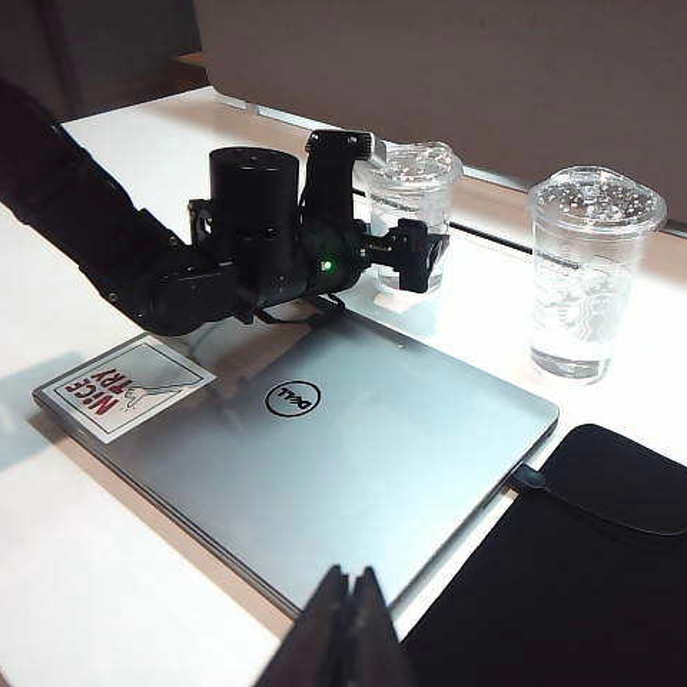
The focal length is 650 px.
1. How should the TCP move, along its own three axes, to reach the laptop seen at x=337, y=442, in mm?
You'd move 51 mm left, 208 mm down and 277 mm forward.
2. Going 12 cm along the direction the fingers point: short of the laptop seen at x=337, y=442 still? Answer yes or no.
yes
